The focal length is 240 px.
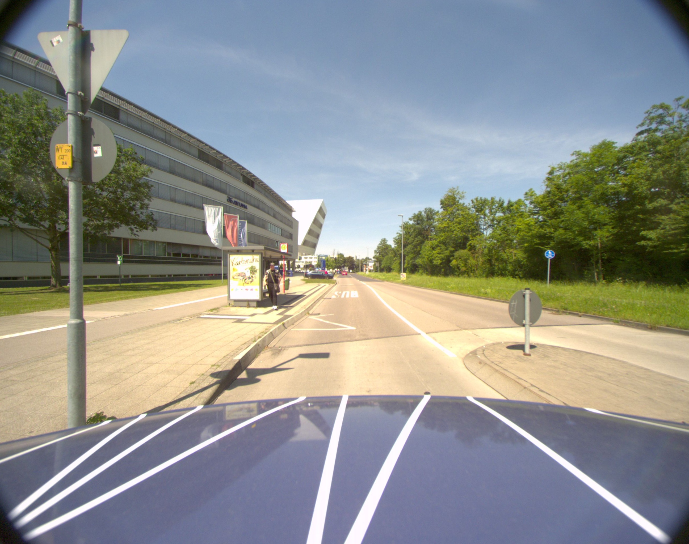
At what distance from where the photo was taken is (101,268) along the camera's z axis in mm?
23302

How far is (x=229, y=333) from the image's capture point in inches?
243

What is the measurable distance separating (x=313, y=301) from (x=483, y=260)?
27979 mm

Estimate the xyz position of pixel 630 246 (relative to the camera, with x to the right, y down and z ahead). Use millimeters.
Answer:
(20441, -1996, 17406)

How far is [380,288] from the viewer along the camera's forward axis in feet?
73.8

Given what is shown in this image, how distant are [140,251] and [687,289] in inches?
1638

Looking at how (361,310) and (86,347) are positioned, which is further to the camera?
(361,310)

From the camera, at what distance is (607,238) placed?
16.4 metres

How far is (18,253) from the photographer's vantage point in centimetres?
1916

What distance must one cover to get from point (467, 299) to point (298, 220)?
70.3m

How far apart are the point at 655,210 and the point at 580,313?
11.7 m

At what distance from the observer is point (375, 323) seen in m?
8.28

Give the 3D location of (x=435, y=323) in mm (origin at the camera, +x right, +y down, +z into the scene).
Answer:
(2953, 1605, 7998)

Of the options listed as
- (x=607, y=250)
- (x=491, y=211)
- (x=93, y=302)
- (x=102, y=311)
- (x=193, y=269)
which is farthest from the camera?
(x=491, y=211)

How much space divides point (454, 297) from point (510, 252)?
58.3ft

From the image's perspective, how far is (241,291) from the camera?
368 inches

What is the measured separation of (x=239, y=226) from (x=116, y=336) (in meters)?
24.5

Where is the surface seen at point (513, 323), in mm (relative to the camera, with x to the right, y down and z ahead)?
(2592, 752, 3751)

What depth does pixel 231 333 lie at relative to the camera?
20.3 ft

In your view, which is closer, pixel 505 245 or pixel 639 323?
pixel 639 323

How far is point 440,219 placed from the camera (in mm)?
46286

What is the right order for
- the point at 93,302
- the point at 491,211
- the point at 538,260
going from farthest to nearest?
1. the point at 491,211
2. the point at 538,260
3. the point at 93,302

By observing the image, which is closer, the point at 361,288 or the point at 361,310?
the point at 361,310
